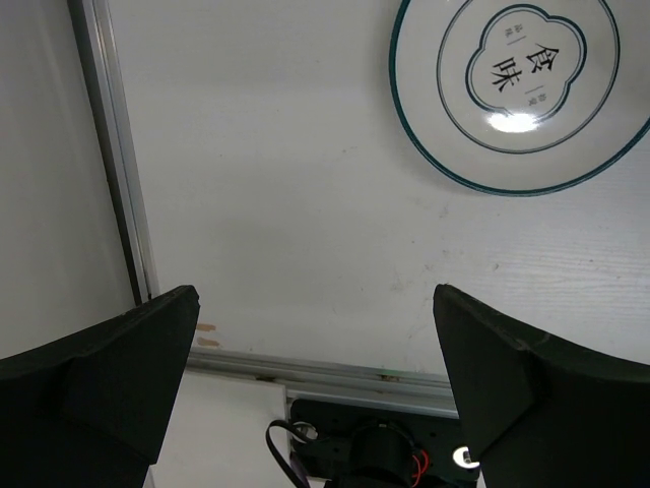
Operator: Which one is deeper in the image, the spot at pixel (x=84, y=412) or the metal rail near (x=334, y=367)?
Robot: Between the metal rail near (x=334, y=367) and the spot at pixel (x=84, y=412), the more distant from the lens is the metal rail near (x=334, y=367).
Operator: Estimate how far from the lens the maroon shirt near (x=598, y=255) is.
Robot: I don't see a maroon shirt.
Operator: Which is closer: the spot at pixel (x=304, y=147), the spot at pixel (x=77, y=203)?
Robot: In the depth comparison of the spot at pixel (x=304, y=147) and the spot at pixel (x=77, y=203), the closer one is the spot at pixel (x=304, y=147).
